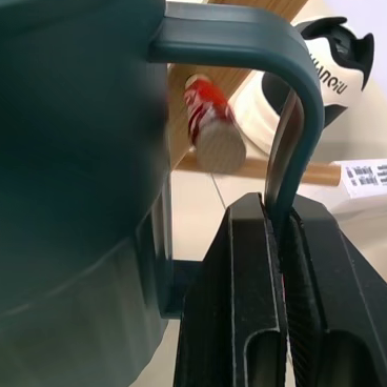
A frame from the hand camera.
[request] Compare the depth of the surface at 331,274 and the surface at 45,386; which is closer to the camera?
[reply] The surface at 331,274.
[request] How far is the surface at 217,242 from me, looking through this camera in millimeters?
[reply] Approx. 75 mm.
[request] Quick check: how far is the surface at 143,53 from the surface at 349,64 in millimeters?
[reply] Approx. 337 mm.
